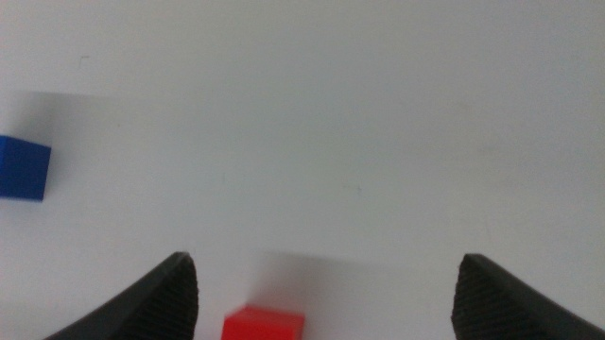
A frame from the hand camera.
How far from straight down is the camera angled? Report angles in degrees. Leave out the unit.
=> 11
